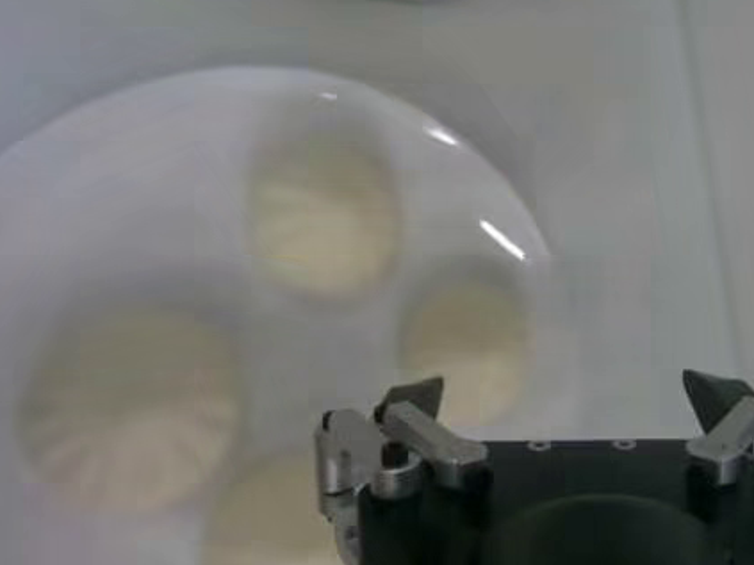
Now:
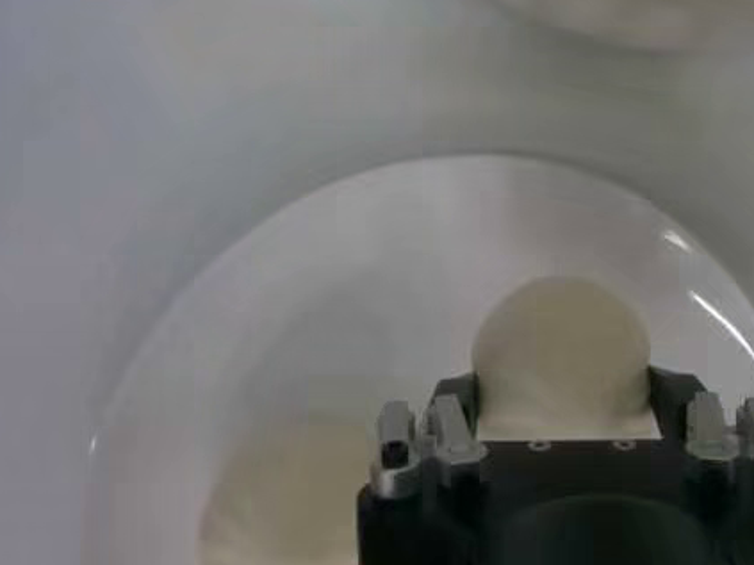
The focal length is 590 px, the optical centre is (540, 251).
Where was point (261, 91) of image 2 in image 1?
[23, 15]
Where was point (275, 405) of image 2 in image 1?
[87, 306]
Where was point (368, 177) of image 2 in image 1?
[161, 84]
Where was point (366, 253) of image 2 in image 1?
[167, 156]
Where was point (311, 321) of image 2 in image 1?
[117, 222]
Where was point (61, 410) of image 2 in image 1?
out of view
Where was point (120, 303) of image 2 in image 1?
out of view
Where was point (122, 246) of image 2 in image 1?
out of view
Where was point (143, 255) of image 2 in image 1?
out of view
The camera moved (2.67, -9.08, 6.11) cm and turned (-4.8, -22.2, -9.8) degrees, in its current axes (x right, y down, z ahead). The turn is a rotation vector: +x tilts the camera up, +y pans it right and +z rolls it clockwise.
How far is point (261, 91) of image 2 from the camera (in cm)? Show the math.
Same point in image 1: (23, 15)
Lens distortion: small
Corrected for the turn = (23, 15) rotated by (4.8, 22.2, 9.8) degrees = (365, -44)
Disparity in y = -44 - 91 = -135 px
Pixels from centre = -44 - 251 = -295 px
Depth = (focal length * move down - pixels from centre * move ahead) / disparity = (590 * (-9.08) - (-295) * 6.11) / (-135) = (-5357.2 - (-1802.45)) / (-135) = -3554.75 / (-135) = 26.3 cm
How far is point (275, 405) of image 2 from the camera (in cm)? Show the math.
Same point in image 1: (87, 306)
Lens distortion: small
Corrected for the turn = (87, 306) rotated by (4.8, 22.2, 9.8) degrees = (379, 204)
Disparity in y = 204 - 405 = -201 px
Pixels from centre = 204 - 251 = -47 px
Depth = (focal length * move down - pixels from centre * move ahead) / disparity = (590 * (-9.08) - (-47) * 6.11) / (-201) = (-5357.2 - (-287.17)) / (-201) = -5070.03 / (-201) = 25.2 cm
